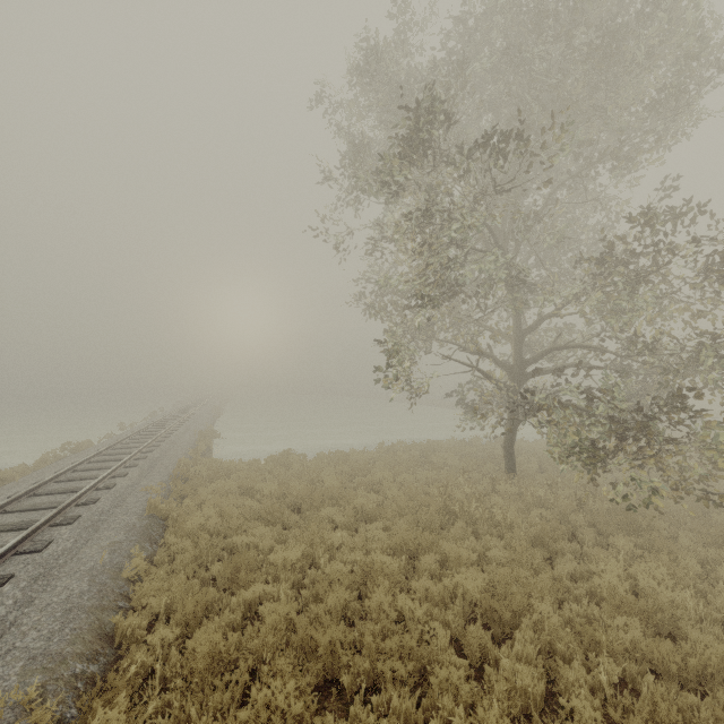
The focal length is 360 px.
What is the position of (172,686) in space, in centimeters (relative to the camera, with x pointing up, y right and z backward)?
(-379, -221, -423)

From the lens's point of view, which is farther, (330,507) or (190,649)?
(330,507)

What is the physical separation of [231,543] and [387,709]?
5131 millimetres

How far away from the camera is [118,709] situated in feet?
12.8

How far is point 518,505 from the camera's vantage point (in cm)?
1029

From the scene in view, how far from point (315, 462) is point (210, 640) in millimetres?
9742

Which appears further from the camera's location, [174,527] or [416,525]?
[416,525]

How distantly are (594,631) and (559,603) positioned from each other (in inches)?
65.8

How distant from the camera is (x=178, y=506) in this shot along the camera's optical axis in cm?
986

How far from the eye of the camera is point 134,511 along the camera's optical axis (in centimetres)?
949

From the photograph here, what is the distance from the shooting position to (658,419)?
25.4 ft

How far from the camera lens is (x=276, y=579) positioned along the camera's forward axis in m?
7.12

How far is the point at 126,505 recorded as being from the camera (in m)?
10.0

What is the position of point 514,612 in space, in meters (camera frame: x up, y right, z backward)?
(-4.00, 2.43, -5.79)

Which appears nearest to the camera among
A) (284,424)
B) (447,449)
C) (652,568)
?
(652,568)

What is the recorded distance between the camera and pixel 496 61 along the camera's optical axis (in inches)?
440

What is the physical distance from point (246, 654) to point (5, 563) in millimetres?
5220

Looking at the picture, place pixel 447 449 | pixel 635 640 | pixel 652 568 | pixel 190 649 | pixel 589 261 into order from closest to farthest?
pixel 190 649
pixel 635 640
pixel 652 568
pixel 589 261
pixel 447 449

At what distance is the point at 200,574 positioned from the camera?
708cm

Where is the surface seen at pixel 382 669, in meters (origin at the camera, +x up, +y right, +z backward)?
(-3.82, 0.26, -4.51)

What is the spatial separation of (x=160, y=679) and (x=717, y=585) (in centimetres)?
909
